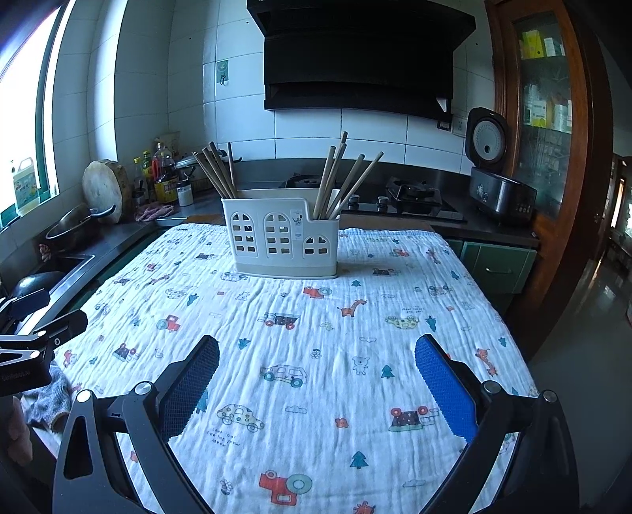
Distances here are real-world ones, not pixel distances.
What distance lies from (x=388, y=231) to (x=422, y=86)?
32.45 inches

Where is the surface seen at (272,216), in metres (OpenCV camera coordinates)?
(-0.066, -0.082, 0.369)

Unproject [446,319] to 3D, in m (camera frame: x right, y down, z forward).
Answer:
(0.199, 0.075, 0.325)

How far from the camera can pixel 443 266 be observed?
0.46 m

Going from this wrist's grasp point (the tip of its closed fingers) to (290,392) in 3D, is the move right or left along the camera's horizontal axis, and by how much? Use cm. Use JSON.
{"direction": "left", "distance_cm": 2.8}

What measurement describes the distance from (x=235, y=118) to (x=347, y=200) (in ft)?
3.46

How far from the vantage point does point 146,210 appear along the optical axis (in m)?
0.77

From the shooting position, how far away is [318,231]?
14.97 inches

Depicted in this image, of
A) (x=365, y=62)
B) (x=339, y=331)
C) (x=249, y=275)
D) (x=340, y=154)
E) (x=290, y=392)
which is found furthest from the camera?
(x=365, y=62)

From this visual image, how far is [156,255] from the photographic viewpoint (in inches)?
20.03

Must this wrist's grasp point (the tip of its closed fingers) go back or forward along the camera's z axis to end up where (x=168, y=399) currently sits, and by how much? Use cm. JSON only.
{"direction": "back", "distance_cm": 6.7}

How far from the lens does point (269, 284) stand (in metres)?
0.41

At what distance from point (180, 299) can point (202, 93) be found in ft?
4.00

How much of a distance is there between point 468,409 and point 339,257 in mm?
434

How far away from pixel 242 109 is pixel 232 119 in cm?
8.0

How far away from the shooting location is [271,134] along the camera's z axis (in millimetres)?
1081

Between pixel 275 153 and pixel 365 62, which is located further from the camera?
pixel 275 153

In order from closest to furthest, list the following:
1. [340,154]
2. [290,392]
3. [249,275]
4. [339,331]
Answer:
[290,392] → [340,154] → [339,331] → [249,275]

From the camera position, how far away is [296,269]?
0.42 m

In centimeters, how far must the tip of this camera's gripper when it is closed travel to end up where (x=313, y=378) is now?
15.0

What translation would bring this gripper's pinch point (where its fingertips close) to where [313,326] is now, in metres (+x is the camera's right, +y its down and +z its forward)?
(-0.003, 0.041, 0.193)

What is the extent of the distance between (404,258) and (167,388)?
49.0cm

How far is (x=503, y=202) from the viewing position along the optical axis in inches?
28.18

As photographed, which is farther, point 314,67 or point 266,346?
point 314,67

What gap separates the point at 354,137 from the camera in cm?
105.7

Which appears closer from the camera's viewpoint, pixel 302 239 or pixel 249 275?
pixel 302 239

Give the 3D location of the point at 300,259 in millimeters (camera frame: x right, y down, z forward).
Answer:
(-24, -16, 408)
